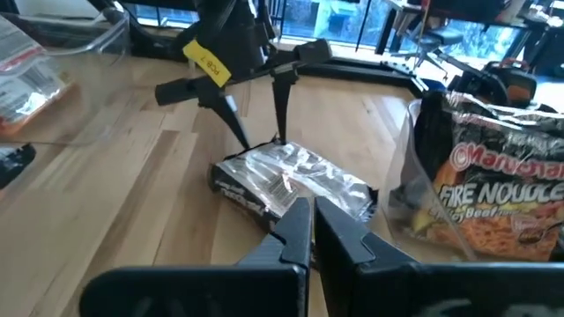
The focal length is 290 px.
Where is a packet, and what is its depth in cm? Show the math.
Position in the image: (477, 199)
Opposite edges: (467, 254), (497, 106)
Apparent size = sqrt((497 - 467)^2 + (254 - 106)^2) = 151 px
Physical size ≈ 13.6 cm
Depth = focal length * physical size / apparent size = 290 * 13.6 / 151 = 26.1 cm
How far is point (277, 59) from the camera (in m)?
0.288
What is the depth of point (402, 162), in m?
0.279
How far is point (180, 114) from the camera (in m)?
0.386
